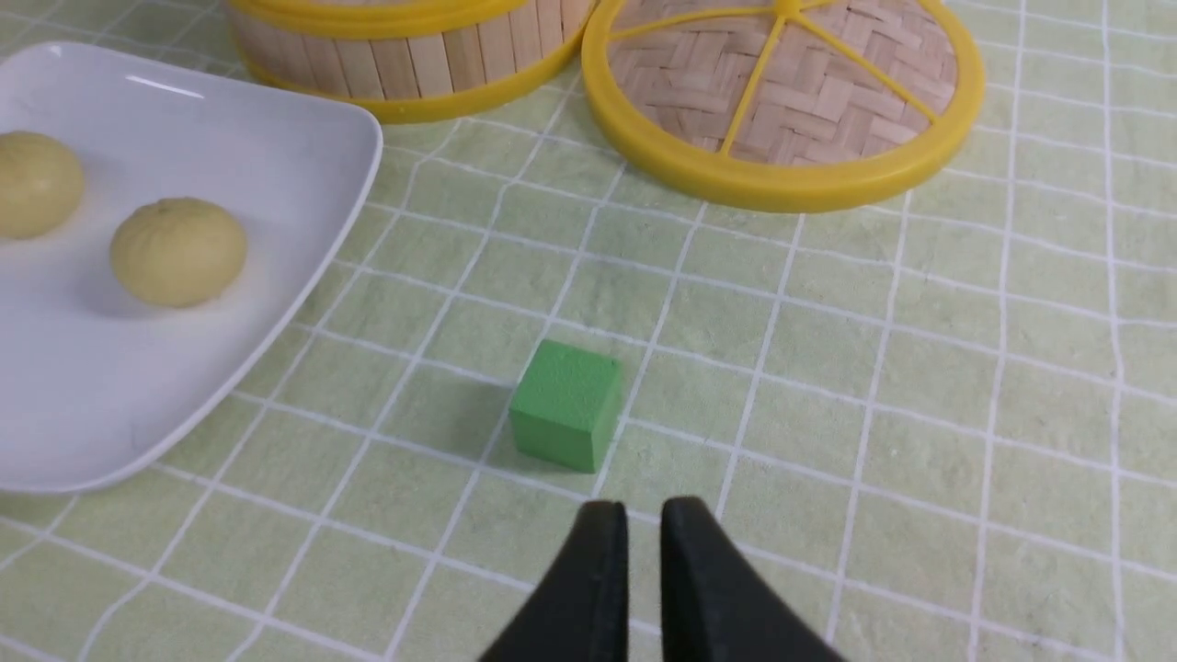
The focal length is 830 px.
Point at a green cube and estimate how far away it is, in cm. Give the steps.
Position in the image: (565, 405)
Edge pixels: (548, 460), (584, 350)
Apparent span = sqrt((584 - 548)^2 + (460 - 350)^2) = 116 px
Actual span ≈ 4.7 cm
Distance = focal length * actual span / apparent span = 830 * 4.7 / 116 = 33.6 cm
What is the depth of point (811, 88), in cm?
44.7
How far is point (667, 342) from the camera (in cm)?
37.9
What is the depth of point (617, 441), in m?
0.349
